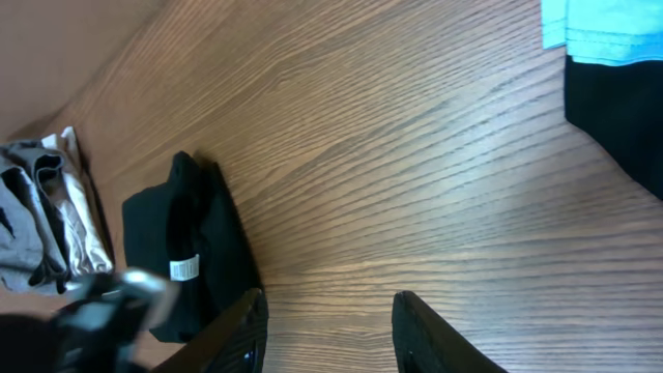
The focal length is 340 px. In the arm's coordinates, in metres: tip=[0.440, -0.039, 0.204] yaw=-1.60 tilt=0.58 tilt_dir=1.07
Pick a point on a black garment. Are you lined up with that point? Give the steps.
Black garment: pixel (613, 94)
Spot straight below the gripper: (460, 189)
Offset right in the picture: about 0.087 m
Offset up in the picture: about 0.071 m
Picture right, in the arm's axes = (cos(yaw), sin(yaw)) = (cos(-1.60), sin(-1.60)) = (-0.029, -1.000)
Picture up, in the arm's axes = (-sin(yaw), cos(yaw)) = (1.000, -0.029)
Move = offset right * picture right + offset up * picture up = 0.087 * (-0.029, -1.000) + 0.071 * (1.000, -0.029) = (0.068, -0.089) m
Goal = tip + move = (0.440, -0.039) + (0.068, -0.089) = (0.508, -0.128) m
Distance to move = sqrt(0.068^2 + (-0.089)^2) = 0.112 m
Lined up (within 0.02 m)? 0.112 >= 0.02, so no
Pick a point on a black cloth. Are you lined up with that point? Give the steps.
Black cloth: pixel (180, 218)
Spot straight below the gripper: (460, 189)
Offset right in the picture: about -0.312 m
Offset up in the picture: about -0.062 m
Picture right, in the arm's axes = (cos(yaw), sin(yaw)) = (cos(-1.60), sin(-1.60)) = (-0.029, -1.000)
Picture up, in the arm's axes = (-sin(yaw), cos(yaw)) = (1.000, -0.029)
Move = offset right * picture right + offset up * picture up = -0.312 * (-0.029, -1.000) + (-0.062) * (1.000, -0.029) = (-0.053, 0.314) m
Goal = tip + move = (0.440, -0.039) + (-0.053, 0.314) = (0.387, 0.275) m
Distance to move = sqrt((-0.053)^2 + 0.314^2) = 0.318 m
Lined up (within 0.02 m)? 0.318 >= 0.02, so no
